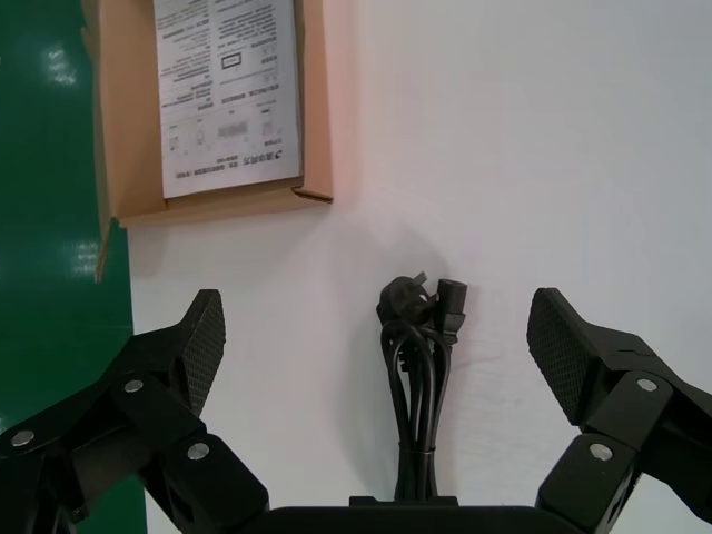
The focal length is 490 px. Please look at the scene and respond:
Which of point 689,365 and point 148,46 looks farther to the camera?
point 148,46

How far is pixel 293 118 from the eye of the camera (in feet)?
1.392

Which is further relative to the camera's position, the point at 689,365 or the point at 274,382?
the point at 274,382

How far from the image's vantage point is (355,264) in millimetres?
399

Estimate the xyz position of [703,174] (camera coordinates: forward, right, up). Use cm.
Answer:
(30.8, 22.1, 5.9)

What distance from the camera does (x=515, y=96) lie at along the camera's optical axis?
0.351 meters

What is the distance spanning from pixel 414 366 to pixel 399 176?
0.486ft

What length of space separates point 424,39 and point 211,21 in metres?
0.212

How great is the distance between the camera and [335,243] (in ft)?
1.334

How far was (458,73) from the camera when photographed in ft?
1.201

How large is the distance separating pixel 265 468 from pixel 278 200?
0.239m

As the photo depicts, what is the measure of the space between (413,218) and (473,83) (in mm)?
109

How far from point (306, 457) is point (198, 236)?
0.747 ft

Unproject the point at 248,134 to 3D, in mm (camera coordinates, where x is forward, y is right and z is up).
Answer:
(441, -98, 121)

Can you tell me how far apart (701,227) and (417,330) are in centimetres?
19.2

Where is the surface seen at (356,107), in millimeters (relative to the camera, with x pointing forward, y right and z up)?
(397, 0, 131)

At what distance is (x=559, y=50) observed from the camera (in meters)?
0.339

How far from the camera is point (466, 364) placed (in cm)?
36.5

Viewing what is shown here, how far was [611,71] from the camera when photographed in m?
0.327

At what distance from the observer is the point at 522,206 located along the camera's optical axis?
1.148 feet
